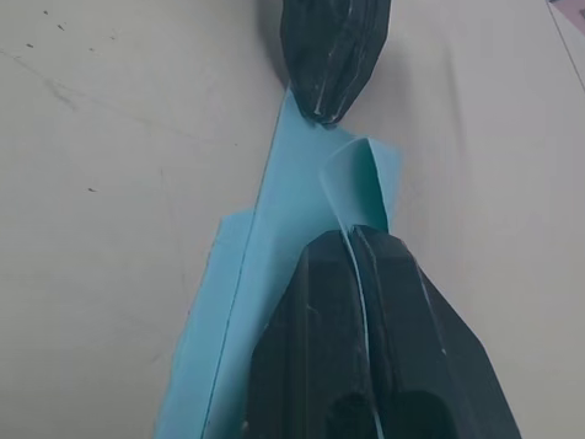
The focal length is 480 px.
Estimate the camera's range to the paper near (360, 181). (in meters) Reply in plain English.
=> Maybe 0.128 m.
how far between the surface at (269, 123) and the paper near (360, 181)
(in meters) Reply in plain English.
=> 0.029 m
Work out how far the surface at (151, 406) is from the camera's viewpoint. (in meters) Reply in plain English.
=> I'd say 0.081 m.
